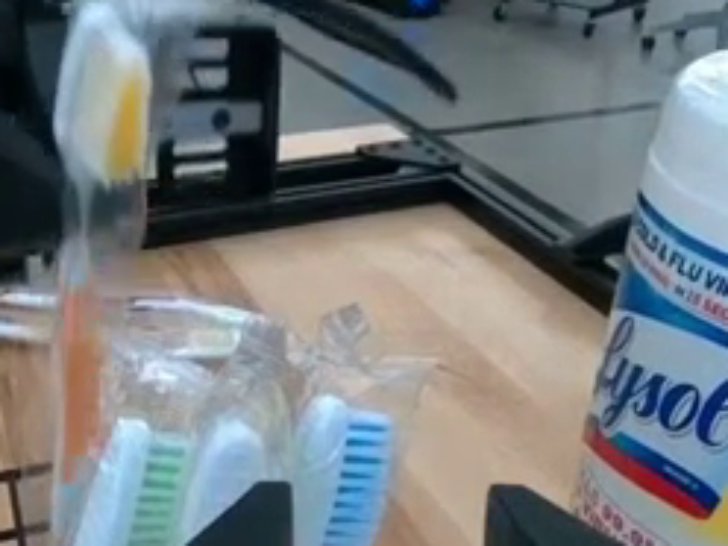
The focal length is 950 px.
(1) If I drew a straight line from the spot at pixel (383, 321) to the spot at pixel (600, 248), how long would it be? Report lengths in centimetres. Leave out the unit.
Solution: 15.2
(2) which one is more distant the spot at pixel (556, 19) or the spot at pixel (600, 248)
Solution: spot at pixel (556, 19)
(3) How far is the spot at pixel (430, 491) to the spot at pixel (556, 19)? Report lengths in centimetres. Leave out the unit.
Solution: 502.9
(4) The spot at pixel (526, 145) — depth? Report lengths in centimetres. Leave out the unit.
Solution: 345.2
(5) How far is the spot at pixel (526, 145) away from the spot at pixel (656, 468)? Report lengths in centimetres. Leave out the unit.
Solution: 325.2
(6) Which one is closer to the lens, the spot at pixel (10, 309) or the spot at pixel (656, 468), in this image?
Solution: spot at pixel (656, 468)
